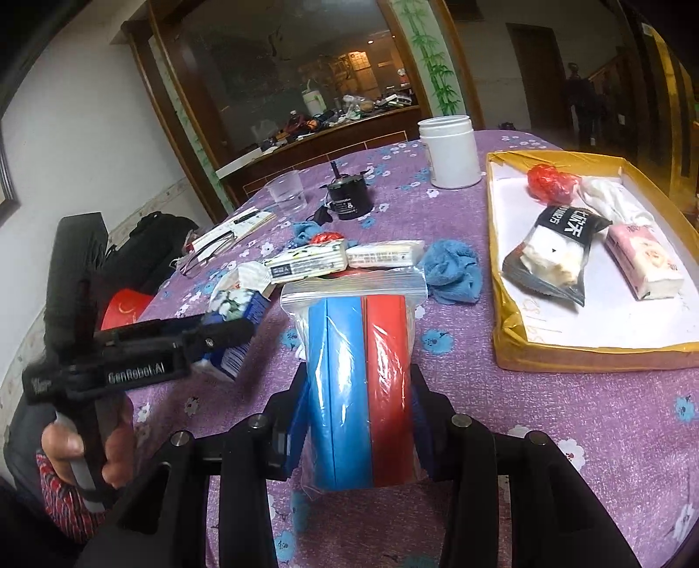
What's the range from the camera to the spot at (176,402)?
21.4 cm.
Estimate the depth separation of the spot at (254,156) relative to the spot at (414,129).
24.7 cm.
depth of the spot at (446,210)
31.1 cm.
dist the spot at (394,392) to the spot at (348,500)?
7.1 cm.
